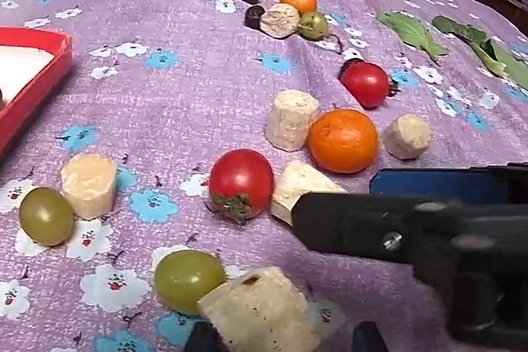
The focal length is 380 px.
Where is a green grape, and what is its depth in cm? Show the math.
Pixel: (186, 280)
Opposite edges: (163, 305), (206, 252)
Size in pixels = √((206 − 163)² + (305 − 252)²) = 68 px
Real size ≈ 2.5 cm
Depth = focal length × real size ÷ size in pixels = 380 × 2.5 ÷ 68 = 14.0 cm
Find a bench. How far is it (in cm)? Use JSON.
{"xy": [191, 88], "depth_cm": 22.9}
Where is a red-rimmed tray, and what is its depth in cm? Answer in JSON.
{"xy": [12, 75], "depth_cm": 19.7}
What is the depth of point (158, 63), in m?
0.24
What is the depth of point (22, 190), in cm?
15.5
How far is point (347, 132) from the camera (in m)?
0.18
